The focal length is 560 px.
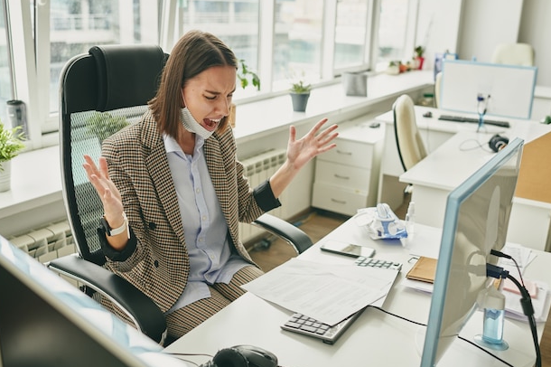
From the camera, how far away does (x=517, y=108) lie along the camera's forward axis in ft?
12.0

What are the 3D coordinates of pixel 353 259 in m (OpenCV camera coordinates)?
(0.24, 0.23, 1.69)

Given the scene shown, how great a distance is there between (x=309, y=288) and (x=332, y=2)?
380 cm

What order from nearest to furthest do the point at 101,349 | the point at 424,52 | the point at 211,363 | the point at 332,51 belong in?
the point at 101,349 → the point at 211,363 → the point at 332,51 → the point at 424,52

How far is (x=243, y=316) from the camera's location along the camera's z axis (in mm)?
1364

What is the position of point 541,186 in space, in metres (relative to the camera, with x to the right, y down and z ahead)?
(1.13, 0.01, 2.39)

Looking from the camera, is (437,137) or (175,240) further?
(437,137)

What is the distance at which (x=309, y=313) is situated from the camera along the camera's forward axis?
1361mm

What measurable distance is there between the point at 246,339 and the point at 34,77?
1.74 metres

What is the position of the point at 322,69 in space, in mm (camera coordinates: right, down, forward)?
(416, -1023, 5019)

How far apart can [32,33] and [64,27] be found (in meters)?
0.27

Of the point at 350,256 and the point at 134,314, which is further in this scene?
the point at 350,256

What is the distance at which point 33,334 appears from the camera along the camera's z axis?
678 mm

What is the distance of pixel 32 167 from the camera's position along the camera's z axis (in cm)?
233

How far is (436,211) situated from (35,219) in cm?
176

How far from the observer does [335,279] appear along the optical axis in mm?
1520

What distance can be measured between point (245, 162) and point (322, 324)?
1.96 metres

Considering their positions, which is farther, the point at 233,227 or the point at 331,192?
the point at 331,192

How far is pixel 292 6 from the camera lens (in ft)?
14.1

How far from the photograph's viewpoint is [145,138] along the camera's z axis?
1.64 metres

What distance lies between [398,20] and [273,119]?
3522 mm

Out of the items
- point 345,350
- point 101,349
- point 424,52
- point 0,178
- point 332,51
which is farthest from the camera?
point 424,52

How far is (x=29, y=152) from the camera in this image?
2518 mm
